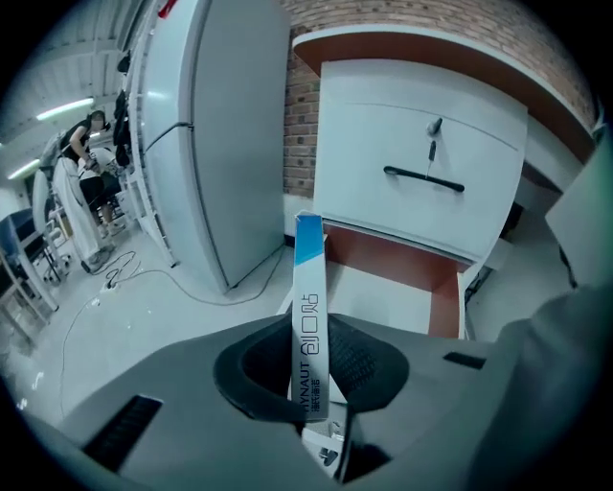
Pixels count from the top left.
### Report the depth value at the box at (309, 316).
9.3 centimeters.

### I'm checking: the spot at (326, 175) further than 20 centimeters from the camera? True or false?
True.

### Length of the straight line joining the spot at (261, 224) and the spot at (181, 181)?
46.1 centimeters.

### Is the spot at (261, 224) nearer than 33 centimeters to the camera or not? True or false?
False.

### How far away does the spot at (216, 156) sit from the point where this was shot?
41.5 centimeters.

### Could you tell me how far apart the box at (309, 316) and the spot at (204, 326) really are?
71.1 centimeters.

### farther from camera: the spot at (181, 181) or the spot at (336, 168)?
The spot at (181, 181).

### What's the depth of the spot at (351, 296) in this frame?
30.7 centimeters.

